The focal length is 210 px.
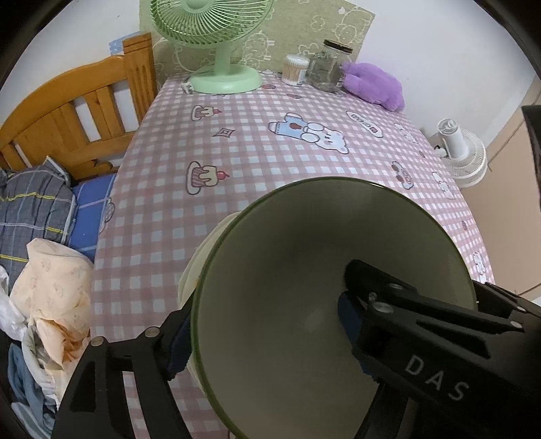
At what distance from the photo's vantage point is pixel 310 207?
0.10m

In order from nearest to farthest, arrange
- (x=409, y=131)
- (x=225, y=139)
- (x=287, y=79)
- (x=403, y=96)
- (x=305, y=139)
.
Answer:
1. (x=225, y=139)
2. (x=305, y=139)
3. (x=287, y=79)
4. (x=409, y=131)
5. (x=403, y=96)

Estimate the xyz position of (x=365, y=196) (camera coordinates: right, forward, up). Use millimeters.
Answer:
(47, 97, 20)

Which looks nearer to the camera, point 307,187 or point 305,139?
point 307,187

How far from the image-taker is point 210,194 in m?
0.22

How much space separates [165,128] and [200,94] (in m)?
0.13

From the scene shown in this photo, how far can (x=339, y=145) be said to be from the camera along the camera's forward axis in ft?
1.01

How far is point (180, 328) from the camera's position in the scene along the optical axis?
0.07m

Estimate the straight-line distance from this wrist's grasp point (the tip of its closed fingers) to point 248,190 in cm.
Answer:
13.7

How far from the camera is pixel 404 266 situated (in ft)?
0.33

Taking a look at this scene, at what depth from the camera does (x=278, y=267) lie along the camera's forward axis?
102 mm

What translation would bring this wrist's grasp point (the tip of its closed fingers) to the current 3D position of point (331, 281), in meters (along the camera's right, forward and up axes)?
(0.034, -0.015, 0.008)

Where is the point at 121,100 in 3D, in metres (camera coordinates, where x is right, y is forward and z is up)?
(-0.437, 0.382, 0.394)

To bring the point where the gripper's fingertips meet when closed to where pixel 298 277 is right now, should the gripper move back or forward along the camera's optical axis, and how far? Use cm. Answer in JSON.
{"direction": "back", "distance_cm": 2.1}

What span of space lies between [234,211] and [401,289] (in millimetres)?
180

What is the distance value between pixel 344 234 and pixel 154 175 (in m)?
0.23

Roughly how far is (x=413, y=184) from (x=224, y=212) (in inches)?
13.04

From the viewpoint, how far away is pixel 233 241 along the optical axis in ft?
0.25

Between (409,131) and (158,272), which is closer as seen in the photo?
(158,272)

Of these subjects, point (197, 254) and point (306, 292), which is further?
point (197, 254)

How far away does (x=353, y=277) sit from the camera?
106 millimetres

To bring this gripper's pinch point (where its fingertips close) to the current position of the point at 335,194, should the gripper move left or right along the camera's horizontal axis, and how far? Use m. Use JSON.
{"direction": "right", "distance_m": 0.031}

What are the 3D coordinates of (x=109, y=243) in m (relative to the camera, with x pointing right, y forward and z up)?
(-0.177, 0.174, -0.008)

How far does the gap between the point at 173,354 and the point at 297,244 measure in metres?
0.08

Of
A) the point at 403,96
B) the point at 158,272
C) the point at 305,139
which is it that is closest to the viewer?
the point at 158,272

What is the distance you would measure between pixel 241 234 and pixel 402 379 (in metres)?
0.08

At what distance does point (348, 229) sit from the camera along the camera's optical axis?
0.350ft
